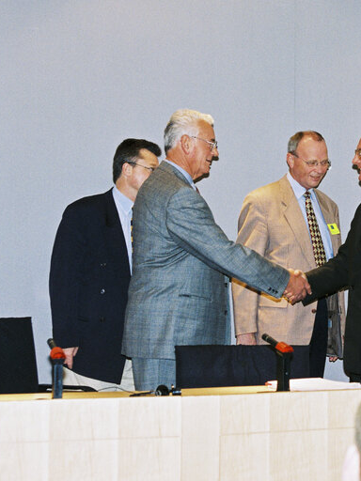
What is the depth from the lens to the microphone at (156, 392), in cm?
248.4
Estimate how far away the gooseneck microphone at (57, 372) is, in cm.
231.6
